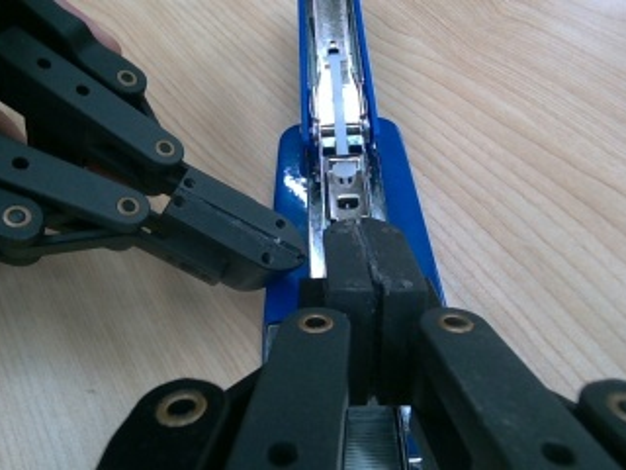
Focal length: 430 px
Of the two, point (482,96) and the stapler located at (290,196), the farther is point (482,96).
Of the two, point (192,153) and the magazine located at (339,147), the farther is point (192,153).
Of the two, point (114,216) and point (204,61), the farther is point (204,61).
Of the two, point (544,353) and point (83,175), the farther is point (544,353).
